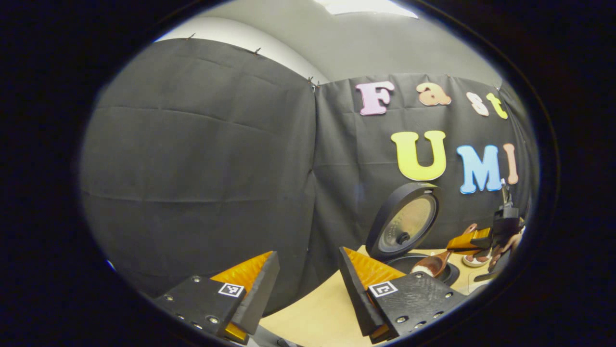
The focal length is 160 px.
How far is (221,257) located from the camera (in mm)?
507

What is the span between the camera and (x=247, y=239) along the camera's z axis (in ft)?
2.07

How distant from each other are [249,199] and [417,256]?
2.368 feet

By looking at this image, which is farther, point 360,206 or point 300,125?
point 300,125

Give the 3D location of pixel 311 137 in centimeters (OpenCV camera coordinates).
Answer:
(2.0, -31.1, 110.1)

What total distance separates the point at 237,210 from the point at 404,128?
106.4 cm

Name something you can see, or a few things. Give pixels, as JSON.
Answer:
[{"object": "spoon", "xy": [433, 263]}]

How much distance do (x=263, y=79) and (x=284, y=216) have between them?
958 mm

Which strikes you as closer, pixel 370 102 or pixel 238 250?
pixel 238 250

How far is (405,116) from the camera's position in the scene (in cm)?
78.8

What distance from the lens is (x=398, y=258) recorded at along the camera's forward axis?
13.41 inches

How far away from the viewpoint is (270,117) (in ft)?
2.65

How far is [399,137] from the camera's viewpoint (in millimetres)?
798

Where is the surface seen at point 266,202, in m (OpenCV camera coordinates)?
(-0.217, 0.159, 0.751)

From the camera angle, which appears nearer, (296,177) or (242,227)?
(242,227)

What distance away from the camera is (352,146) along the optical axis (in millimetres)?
958

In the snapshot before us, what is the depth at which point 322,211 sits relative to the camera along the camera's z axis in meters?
0.99

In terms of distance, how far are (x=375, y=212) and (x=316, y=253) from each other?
550mm
